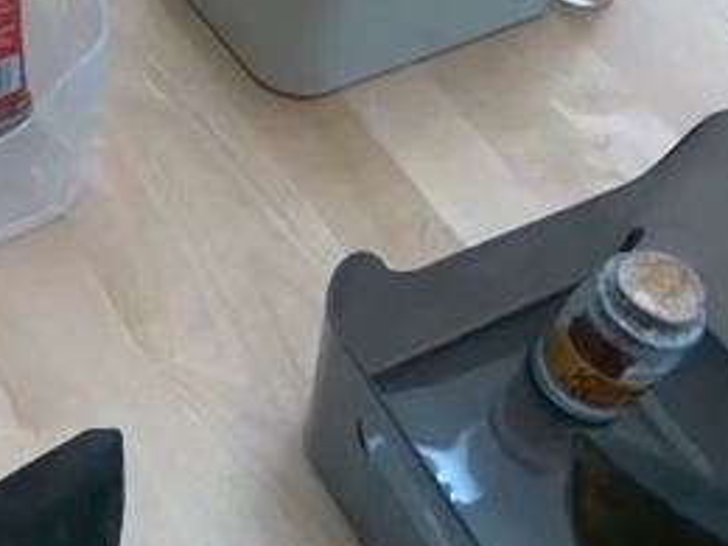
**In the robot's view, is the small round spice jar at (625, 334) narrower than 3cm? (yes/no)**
No.

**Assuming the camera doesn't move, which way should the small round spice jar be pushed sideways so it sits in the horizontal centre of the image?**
Left.

